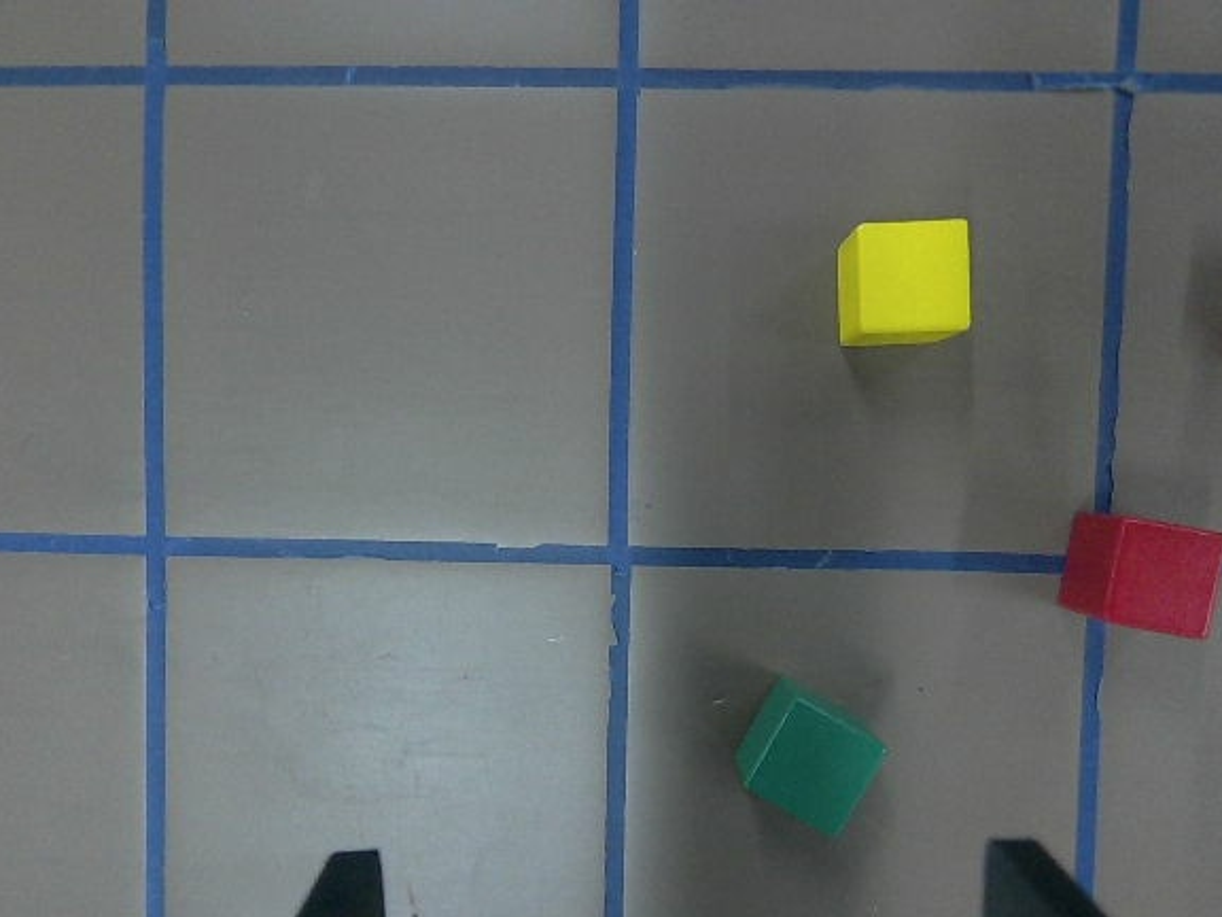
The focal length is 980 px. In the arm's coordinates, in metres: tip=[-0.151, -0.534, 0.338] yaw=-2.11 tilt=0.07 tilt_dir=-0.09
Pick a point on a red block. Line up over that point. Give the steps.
Red block: pixel (1148, 574)
Spot straight below the gripper: (647, 599)
Offset right in the image ≈ 0.226 m
Offset up in the image ≈ 0.015 m
Image right, in the arm's axes = (cos(yaw), sin(yaw)) = (cos(-2.11), sin(-2.11)) = (-0.513, -0.858)
Image up, in the arm's axes = (-sin(yaw), cos(yaw)) = (0.858, -0.513)
Move = offset right × image right + offset up × image up = 0.226 × (-0.513, -0.858) + 0.015 × (0.858, -0.513) = (-0.103, -0.202) m
Target = tip + move = (-0.151, -0.534) + (-0.103, -0.202) = (-0.254, -0.736) m
Length of the move = √((-0.103)² + (-0.202)²) = 0.227 m
Lined up already (within 0.02 m)? 0.227 ≥ 0.02, so no
